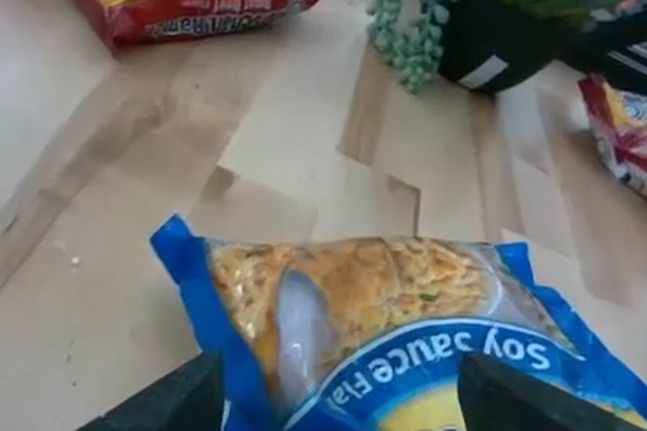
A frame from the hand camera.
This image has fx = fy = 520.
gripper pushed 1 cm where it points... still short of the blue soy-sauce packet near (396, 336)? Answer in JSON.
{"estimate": true}

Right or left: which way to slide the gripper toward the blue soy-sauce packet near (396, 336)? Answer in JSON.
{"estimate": "right"}

